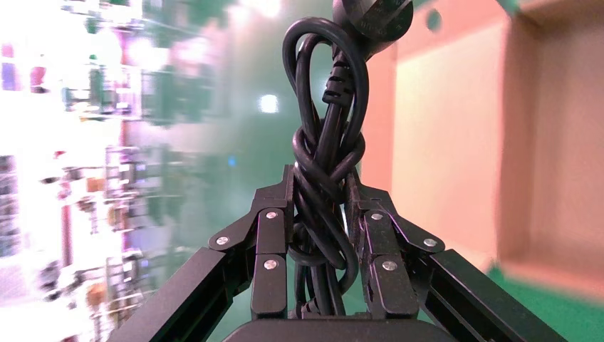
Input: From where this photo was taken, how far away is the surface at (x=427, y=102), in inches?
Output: 14.4 in
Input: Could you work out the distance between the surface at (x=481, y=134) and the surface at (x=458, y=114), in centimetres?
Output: 3.3 cm
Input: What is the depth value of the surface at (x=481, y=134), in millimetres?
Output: 314 mm
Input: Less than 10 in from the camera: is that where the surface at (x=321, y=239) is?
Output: yep
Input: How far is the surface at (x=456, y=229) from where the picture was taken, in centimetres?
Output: 34.1 cm
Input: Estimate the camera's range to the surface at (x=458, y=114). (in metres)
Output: 0.332 m
